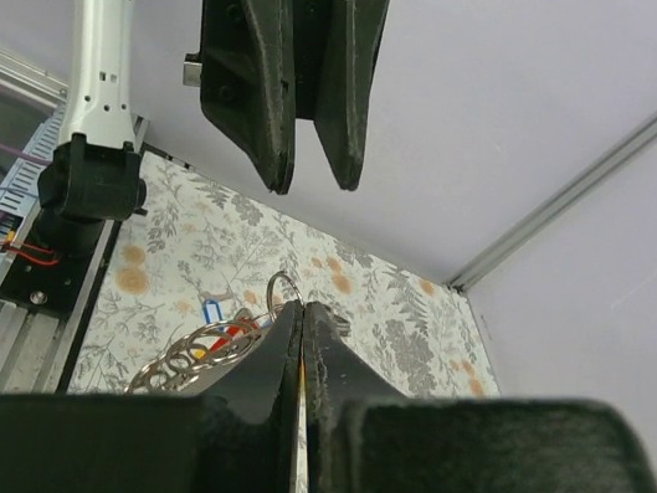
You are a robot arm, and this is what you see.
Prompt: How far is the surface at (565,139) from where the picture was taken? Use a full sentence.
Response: The surface at (565,139) sits 34.0 inches from the camera.

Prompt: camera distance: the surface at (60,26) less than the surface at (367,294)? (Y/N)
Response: Y

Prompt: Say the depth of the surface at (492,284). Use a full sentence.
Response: The surface at (492,284) lies at roughly 40.9 inches from the camera.

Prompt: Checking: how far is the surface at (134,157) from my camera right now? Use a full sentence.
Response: The surface at (134,157) sits 18.5 inches from the camera.

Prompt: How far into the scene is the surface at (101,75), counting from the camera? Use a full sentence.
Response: In this image, the depth of the surface at (101,75) is roughly 17.6 inches.

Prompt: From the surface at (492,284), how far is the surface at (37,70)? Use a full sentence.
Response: The estimated distance from the surface at (37,70) to the surface at (492,284) is 35.9 inches.

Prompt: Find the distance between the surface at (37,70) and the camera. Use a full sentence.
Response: The surface at (37,70) is at a depth of 27.2 inches.

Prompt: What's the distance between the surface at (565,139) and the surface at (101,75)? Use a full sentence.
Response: Measured in 3D, the distance from the surface at (565,139) to the surface at (101,75) is 29.7 inches.

